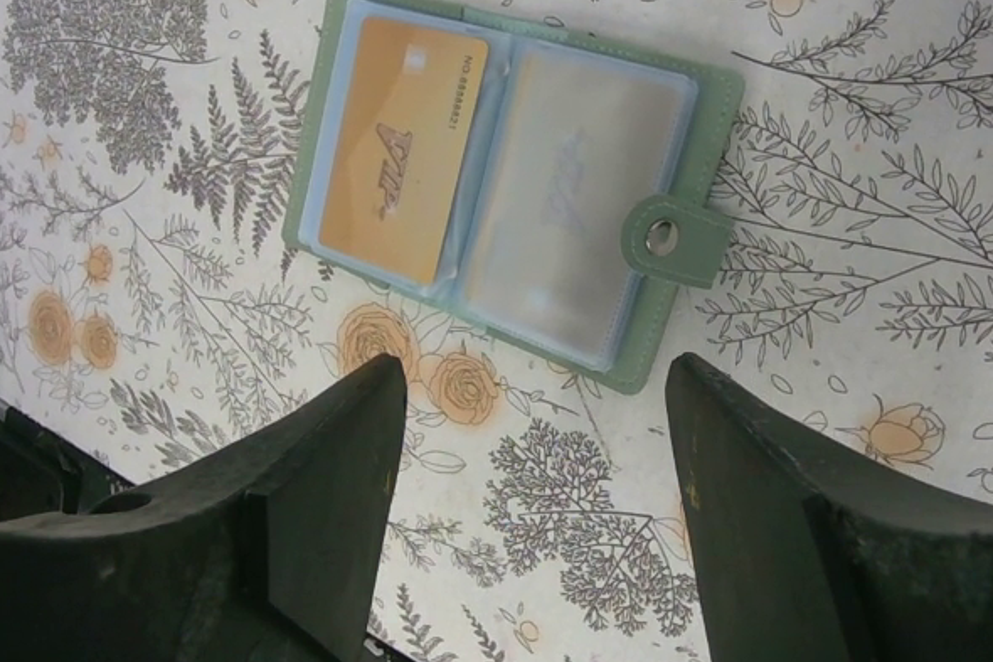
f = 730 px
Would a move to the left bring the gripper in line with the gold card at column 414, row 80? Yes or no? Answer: Yes
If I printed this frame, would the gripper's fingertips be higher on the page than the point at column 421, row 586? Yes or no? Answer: Yes
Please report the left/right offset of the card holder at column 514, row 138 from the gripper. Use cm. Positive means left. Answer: 0.7
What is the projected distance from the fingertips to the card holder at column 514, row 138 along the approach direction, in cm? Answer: 10.5
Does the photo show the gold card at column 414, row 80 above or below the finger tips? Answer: Above
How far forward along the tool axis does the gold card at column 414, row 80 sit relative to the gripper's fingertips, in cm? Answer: 13.2
